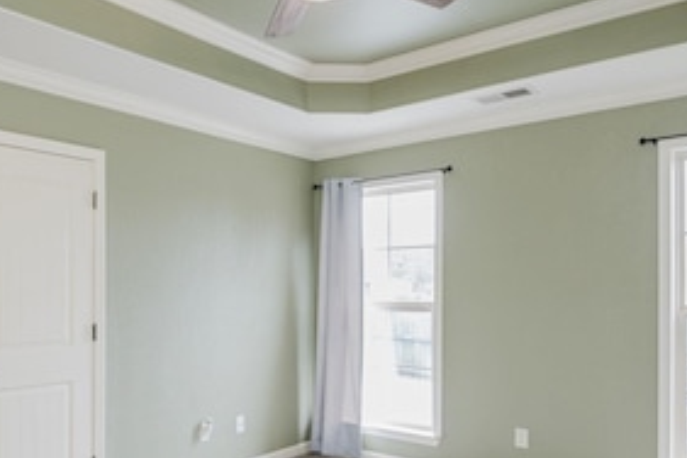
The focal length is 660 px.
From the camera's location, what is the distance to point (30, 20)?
2.90 m

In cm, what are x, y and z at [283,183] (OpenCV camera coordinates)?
(-50, -34, 523)

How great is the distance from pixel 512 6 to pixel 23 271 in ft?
9.66

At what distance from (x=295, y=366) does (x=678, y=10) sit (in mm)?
3400

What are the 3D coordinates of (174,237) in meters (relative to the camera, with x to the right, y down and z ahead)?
(-1.14, 0.07, 4.29)

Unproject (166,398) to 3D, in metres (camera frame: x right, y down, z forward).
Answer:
(-1.17, 1.11, 4.14)

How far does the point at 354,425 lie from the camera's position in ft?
16.5

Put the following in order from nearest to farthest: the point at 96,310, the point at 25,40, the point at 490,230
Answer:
the point at 25,40, the point at 96,310, the point at 490,230

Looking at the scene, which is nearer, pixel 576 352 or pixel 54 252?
pixel 54 252

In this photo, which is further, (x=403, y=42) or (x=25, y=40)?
(x=403, y=42)

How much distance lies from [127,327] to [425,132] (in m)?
2.51

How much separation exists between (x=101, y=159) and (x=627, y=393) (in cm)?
340

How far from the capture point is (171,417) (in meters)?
4.16

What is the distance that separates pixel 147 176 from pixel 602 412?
3153 mm

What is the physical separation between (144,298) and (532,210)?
8.38ft

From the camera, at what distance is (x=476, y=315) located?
464 cm

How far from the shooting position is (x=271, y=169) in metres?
5.12

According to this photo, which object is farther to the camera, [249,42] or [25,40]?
[249,42]

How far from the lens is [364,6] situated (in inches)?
141

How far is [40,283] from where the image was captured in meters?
3.45

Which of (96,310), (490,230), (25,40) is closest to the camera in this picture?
(25,40)

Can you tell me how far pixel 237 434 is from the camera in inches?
183

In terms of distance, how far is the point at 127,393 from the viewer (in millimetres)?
3903
